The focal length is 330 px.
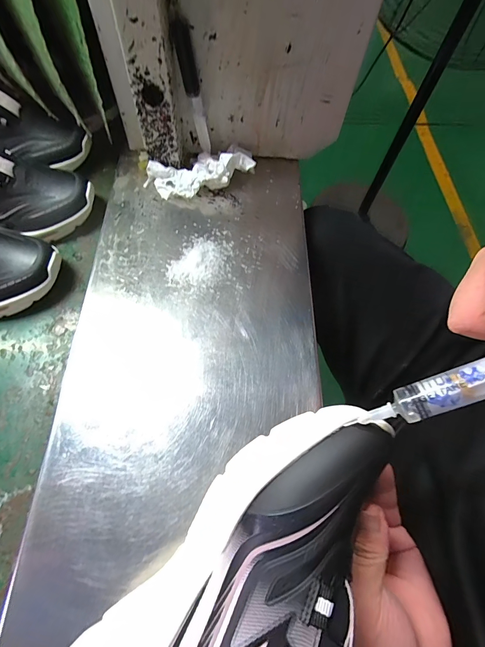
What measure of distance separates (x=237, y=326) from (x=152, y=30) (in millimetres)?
267

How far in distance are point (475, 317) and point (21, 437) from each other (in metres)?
0.365

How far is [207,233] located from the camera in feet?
1.229

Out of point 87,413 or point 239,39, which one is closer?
point 87,413

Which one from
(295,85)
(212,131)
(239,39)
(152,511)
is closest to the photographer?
(152,511)

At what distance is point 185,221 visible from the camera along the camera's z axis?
377 millimetres

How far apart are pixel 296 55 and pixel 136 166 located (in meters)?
0.218

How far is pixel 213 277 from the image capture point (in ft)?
1.148

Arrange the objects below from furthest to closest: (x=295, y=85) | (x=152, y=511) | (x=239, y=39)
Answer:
(x=295, y=85)
(x=239, y=39)
(x=152, y=511)

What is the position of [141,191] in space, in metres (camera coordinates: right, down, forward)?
(-0.122, -0.159, 0.394)

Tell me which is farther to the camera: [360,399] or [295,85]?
[360,399]

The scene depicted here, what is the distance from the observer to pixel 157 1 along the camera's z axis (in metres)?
0.261

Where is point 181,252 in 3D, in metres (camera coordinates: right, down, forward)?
(-0.068, -0.079, 0.362)

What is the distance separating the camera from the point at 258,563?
0.148m

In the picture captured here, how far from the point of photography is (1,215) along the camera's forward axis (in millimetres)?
354

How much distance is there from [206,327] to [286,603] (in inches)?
8.86

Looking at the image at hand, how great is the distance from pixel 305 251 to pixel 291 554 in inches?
11.76

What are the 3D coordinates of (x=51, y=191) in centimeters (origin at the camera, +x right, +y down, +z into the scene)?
(-21.4, -14.8, 36.4)

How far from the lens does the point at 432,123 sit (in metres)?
1.506

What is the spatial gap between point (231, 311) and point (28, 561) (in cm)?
25.5

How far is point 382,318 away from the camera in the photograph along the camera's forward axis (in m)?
0.403

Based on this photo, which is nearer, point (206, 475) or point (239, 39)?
point (206, 475)

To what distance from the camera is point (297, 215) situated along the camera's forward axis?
0.395m
